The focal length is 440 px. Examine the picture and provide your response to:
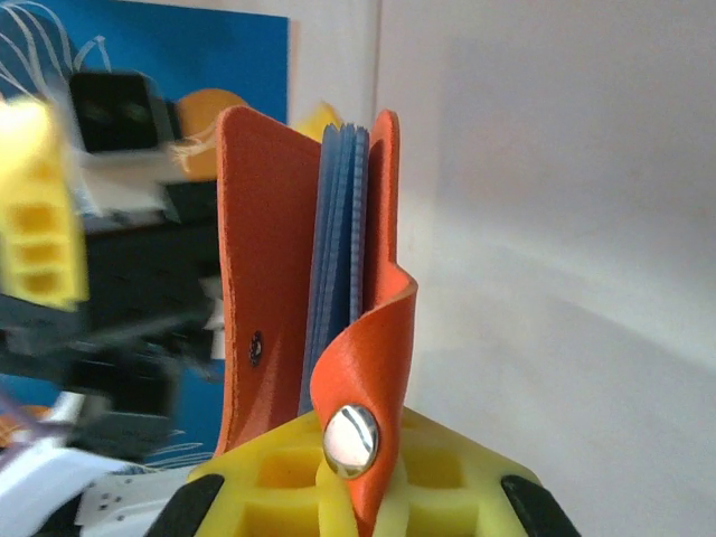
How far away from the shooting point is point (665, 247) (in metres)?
0.181

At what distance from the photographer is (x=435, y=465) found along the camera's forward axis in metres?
0.072

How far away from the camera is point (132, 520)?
16.02 inches

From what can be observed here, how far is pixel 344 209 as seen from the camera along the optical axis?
0.097 metres

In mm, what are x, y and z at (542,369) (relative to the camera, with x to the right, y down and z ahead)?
(112, 61, 263)

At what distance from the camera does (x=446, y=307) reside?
1.318 feet

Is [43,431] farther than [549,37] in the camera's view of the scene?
Yes

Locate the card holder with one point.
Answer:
(257, 269)

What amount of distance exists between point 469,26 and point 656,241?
0.252 meters

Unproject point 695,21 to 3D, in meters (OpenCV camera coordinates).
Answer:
(0.131, -0.095, 0.168)

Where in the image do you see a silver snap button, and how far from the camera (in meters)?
[351,439], 0.061 meters

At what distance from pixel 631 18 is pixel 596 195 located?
0.261 ft

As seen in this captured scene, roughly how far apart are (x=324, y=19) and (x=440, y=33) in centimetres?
31.1

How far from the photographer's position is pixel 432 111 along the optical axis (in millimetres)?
434

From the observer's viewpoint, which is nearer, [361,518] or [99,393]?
[361,518]

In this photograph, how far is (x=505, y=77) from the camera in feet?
0.993

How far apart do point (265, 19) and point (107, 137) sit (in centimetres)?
51.9

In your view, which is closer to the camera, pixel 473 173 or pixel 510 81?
pixel 510 81

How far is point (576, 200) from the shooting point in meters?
0.233
